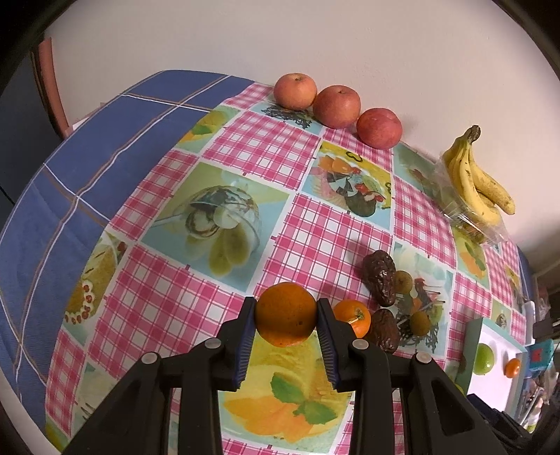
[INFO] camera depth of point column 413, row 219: 25.2 centimeters.
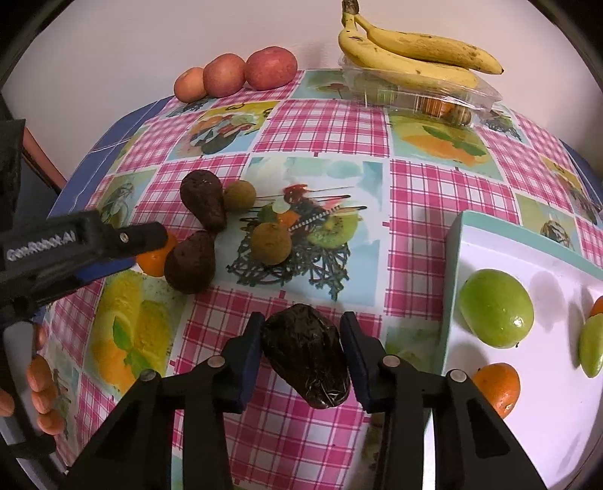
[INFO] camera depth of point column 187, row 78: 26.9 centimeters.
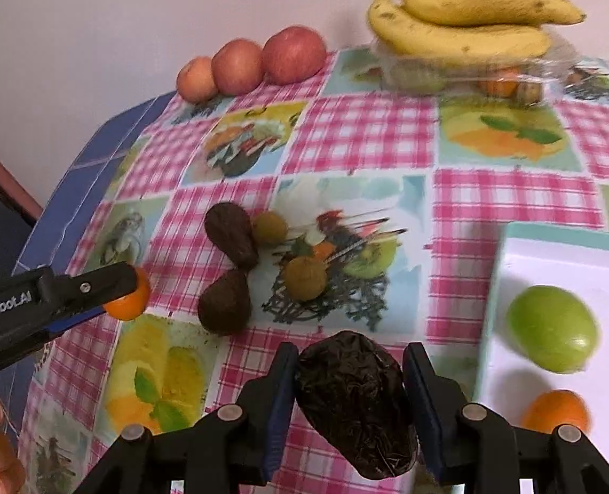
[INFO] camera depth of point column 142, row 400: 20.6 centimeters.
